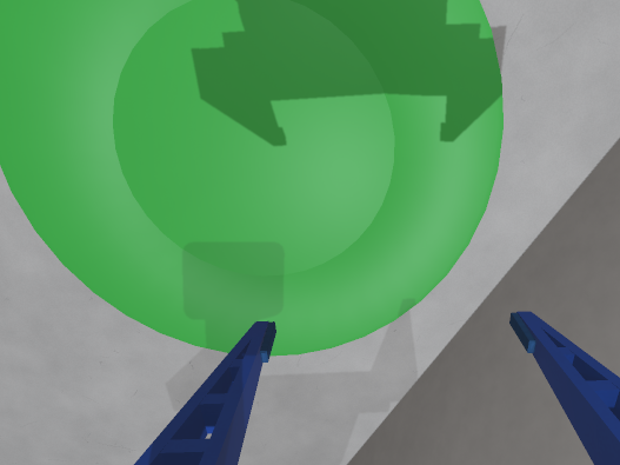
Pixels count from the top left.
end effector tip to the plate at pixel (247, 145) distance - 5.5 inches
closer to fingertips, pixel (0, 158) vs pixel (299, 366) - Pixel (299, 366)
